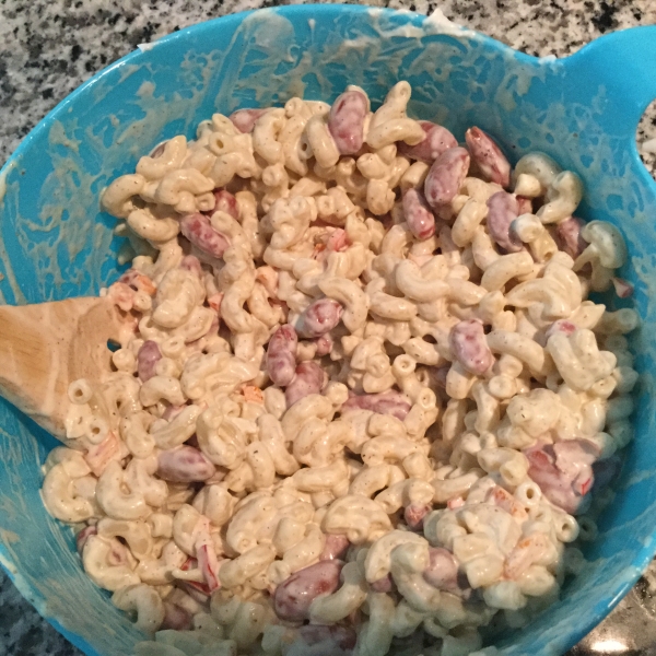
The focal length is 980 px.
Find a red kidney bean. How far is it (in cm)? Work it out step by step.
Location: (563, 470)
Edges: (549, 444), (580, 504)
Span in pixels = sqrt((580 - 549)^2 + (504 - 444)^2) = 68 px
Actual span: about 1.7 cm
Distance = focal length * actual span / span in pixels = 980 * 1.7 / 68 = 24.5 cm
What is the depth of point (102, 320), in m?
0.287
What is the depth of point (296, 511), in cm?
26.0
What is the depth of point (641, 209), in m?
0.254
